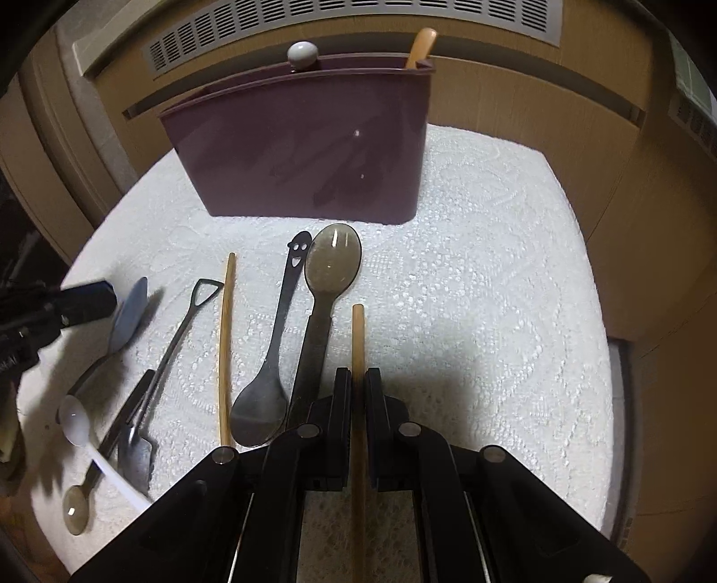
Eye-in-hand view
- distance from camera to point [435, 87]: 245 mm.
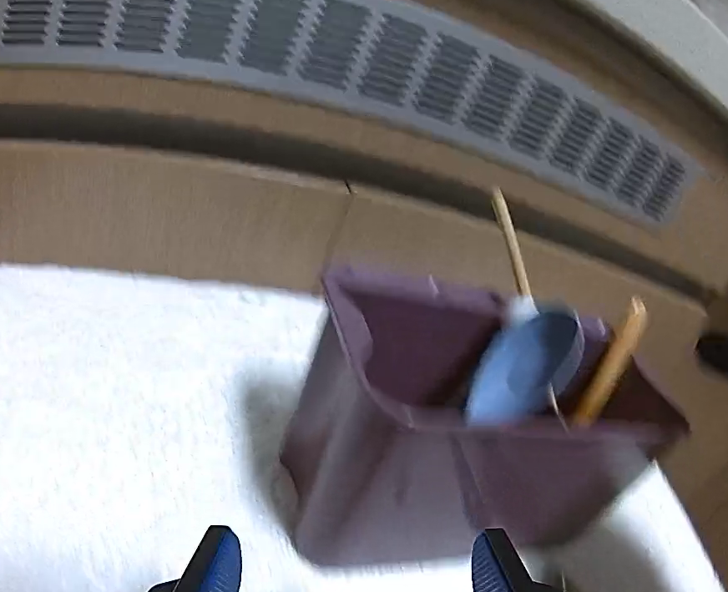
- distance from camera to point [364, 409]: 161 mm.
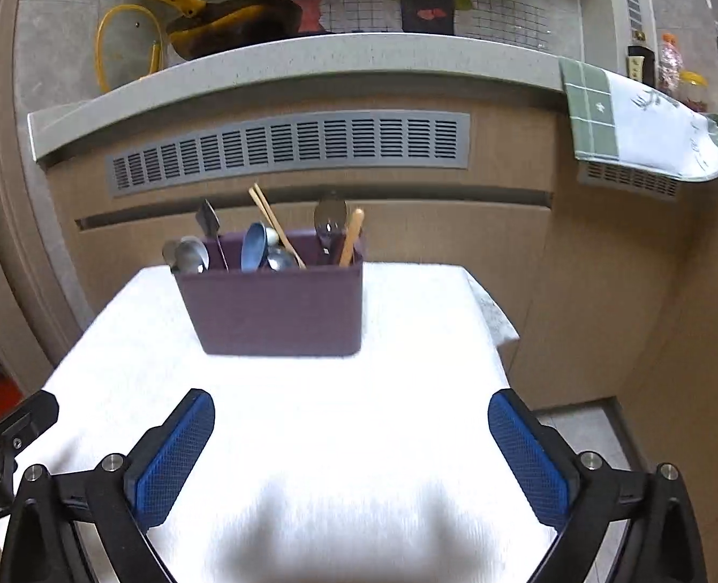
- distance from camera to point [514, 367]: 633 mm.
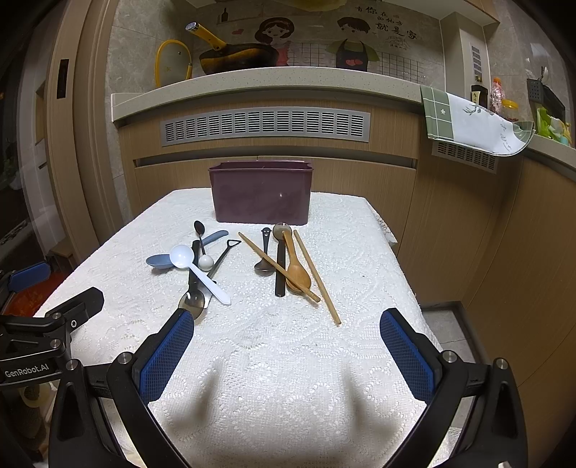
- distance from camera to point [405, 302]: 238 mm.
